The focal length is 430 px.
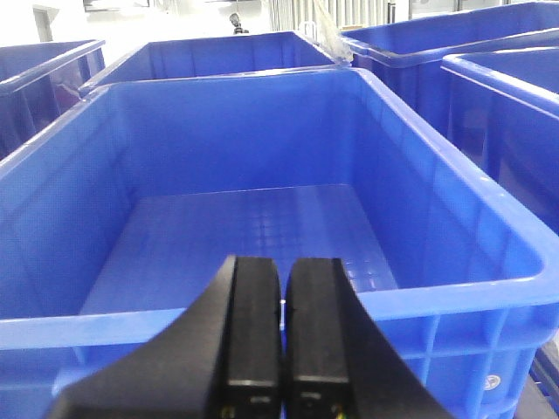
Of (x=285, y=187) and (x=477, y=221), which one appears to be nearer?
(x=477, y=221)

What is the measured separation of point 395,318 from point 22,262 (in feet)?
0.886

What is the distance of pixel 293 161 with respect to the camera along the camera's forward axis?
0.580 m

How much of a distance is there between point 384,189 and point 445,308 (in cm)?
27.1

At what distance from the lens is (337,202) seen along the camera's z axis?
21.59 inches

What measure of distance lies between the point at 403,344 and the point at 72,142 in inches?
13.73

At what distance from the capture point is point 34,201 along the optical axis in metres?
0.336

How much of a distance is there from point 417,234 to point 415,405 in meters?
0.291

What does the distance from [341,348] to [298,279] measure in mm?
26

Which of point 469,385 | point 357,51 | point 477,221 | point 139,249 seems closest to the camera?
point 469,385

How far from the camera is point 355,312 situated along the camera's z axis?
3.81 inches

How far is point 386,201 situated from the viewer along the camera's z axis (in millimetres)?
426

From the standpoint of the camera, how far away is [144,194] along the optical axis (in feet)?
1.921

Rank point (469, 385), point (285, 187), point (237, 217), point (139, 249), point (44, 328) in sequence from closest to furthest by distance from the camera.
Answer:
1. point (44, 328)
2. point (469, 385)
3. point (139, 249)
4. point (237, 217)
5. point (285, 187)

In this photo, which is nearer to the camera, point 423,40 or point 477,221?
point 477,221

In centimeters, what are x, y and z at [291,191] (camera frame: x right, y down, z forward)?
(2.8, 0.3, 58.6)

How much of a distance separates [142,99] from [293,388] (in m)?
0.507

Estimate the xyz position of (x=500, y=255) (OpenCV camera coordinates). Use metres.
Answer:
(0.118, 0.034, 0.224)

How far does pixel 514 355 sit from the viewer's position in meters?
0.195

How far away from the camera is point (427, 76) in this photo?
23.46 inches

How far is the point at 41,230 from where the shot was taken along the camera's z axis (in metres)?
0.343

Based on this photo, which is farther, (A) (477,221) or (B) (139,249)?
(B) (139,249)

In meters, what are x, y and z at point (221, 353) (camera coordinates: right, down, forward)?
(-0.009, 0.030, 0.079)
